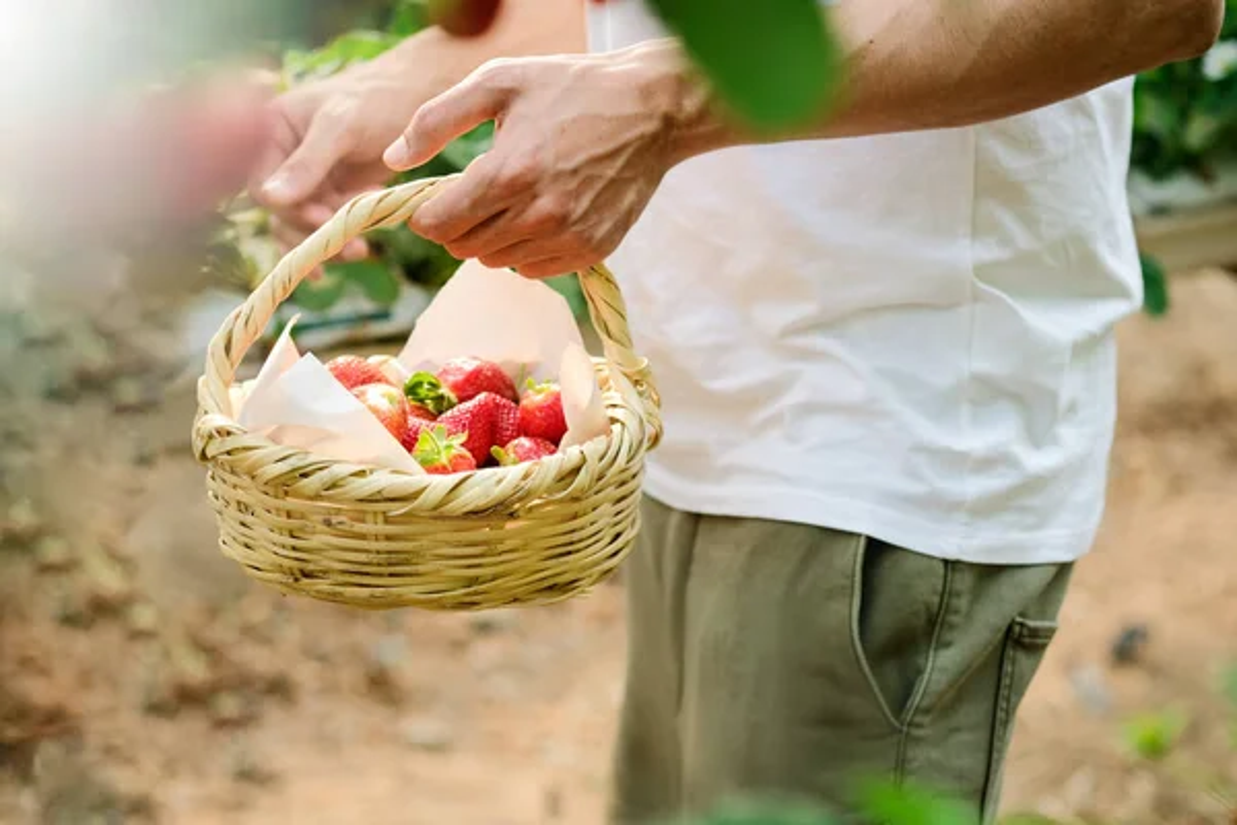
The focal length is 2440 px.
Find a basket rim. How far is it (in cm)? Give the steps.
Pixel: (425, 481)
Endpoints: (207, 465), (648, 436)
Apparent size = sqrt((648 - 207)^2 + (465 - 436)^2) = 442 px
Physical size: about 22.2 cm
Distance from the camera = focal length * physical size / apparent size = 2440 * 22.2 / 442 = 122.6 cm
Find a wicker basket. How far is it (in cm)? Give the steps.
Pixel: (421, 510)
Endpoints: (194, 448), (636, 506)
Apparent size = sqrt((636 - 194)^2 + (506 - 448)^2) = 446 px
Physical size: about 22.3 cm
Distance from the camera = focal length * physical size / apparent size = 2440 * 22.3 / 446 = 122.0 cm
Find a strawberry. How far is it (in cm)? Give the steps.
Pixel: (460, 384)
Endpoints: (405, 390), (510, 378)
Apparent size = sqrt((510 - 405)^2 + (390 - 378)^2) = 106 px
Physical size: about 6.1 cm
Distance from the camera = focal length * physical size / apparent size = 2440 * 6.1 / 106 = 140.4 cm
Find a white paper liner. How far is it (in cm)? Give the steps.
Pixel: (436, 341)
Endpoints: (238, 419), (576, 333)
Apparent size = sqrt((576 - 238)^2 + (419 - 333)^2) = 349 px
Physical size: about 20.4 cm
Distance from the camera = focal length * physical size / apparent size = 2440 * 20.4 / 349 = 142.6 cm
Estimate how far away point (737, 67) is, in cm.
63.6
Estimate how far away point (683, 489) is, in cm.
147.0
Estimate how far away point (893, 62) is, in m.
1.198
